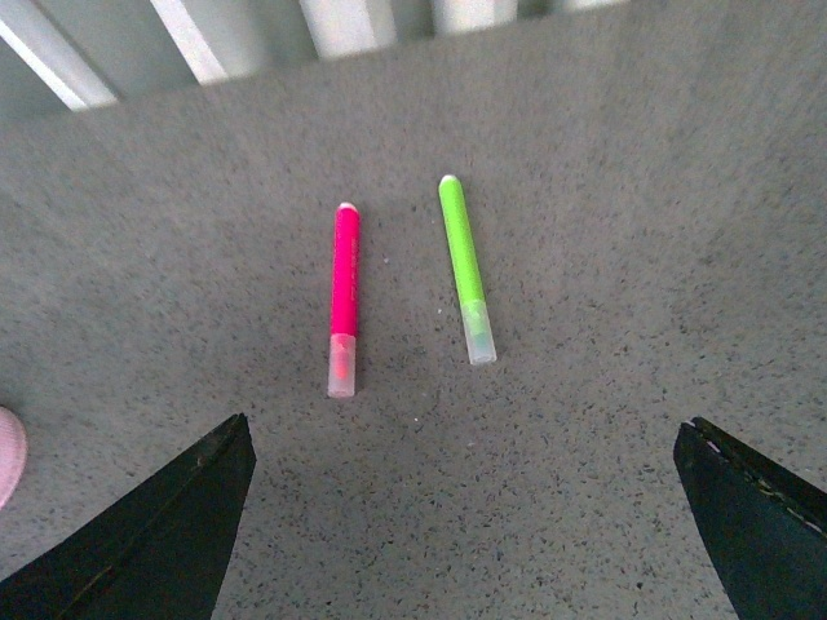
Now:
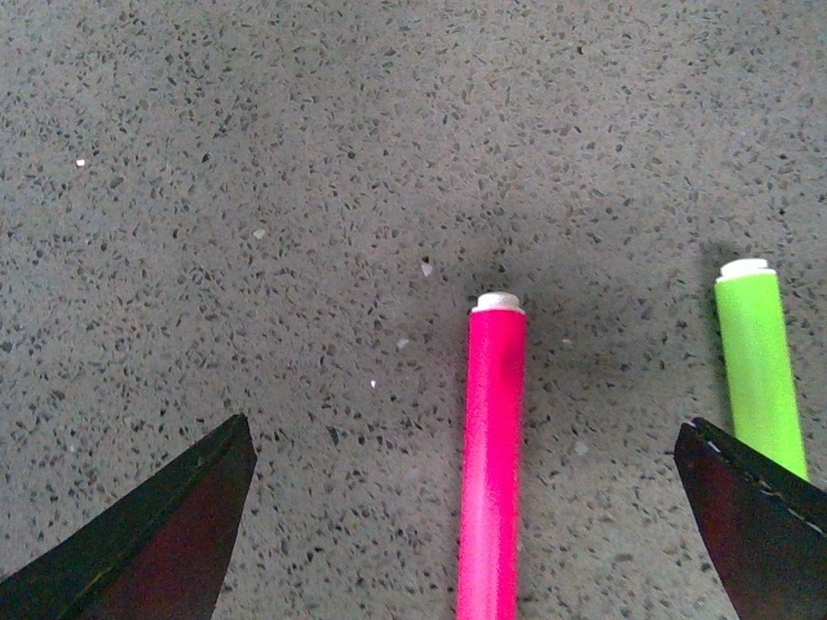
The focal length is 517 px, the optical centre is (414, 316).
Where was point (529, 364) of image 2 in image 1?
[363, 234]
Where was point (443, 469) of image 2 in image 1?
[327, 278]
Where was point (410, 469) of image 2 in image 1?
[313, 281]
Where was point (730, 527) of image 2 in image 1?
on the gripper
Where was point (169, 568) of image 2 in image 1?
on the gripper
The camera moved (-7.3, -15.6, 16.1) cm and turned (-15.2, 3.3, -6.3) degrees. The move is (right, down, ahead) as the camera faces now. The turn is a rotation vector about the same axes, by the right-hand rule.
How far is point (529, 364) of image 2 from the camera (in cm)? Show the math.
Match in image 1: (363, 234)
Lens distortion: small
With the camera's turn undone = (363, 234) rotated by (15.2, -3.3, 6.3) degrees = (345, 75)
Parallax in y = 75 - 364 = -289 px
Pixels from centre = 75 - 316 = -241 px
Depth = (focal length * move down - pixels from centre * move ahead) / parallax = (517 * (-15.6) - (-241) * 16.1) / (-289) = (-8065.2 - (-3880.1)) / (-289) = -4185.1 / (-289) = 14.5 cm
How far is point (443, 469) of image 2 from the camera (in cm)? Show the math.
Match in image 1: (327, 278)
Lens distortion: small
With the camera's turn undone = (327, 278) rotated by (15.2, -3.3, 6.3) degrees = (303, 121)
Parallax in y = 121 - 469 = -348 px
Pixels from centre = 121 - 316 = -195 px
Depth = (focal length * move down - pixels from centre * move ahead) / parallax = (517 * (-15.6) - (-195) * 16.1) / (-348) = (-8065.2 - (-3139.5)) / (-348) = -4925.7 / (-348) = 14.2 cm
